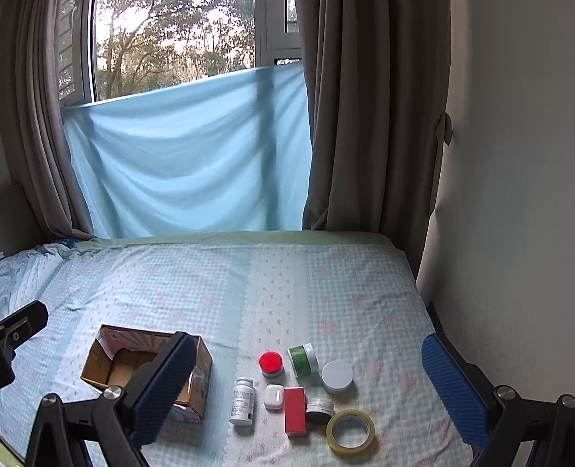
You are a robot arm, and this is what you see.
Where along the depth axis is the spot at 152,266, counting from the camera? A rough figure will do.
Looks like 0.87 meters.
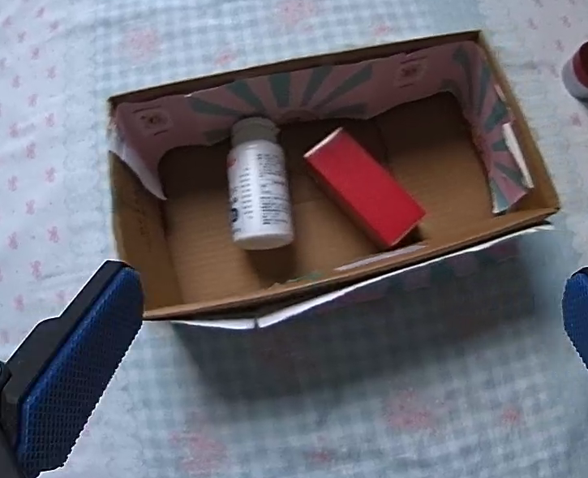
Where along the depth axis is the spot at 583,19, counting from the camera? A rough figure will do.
Looks like 0.45 meters.
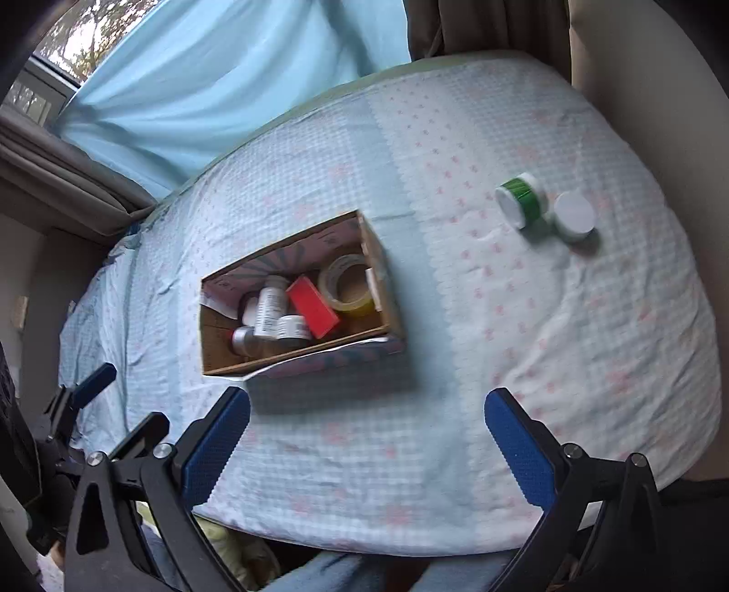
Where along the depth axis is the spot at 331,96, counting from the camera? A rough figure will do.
Looks like 0.56 meters.
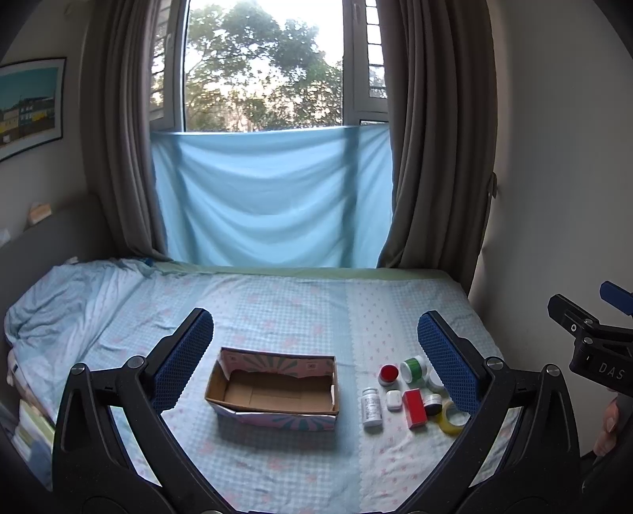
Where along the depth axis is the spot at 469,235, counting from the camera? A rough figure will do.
Looks like 0.95 meters.
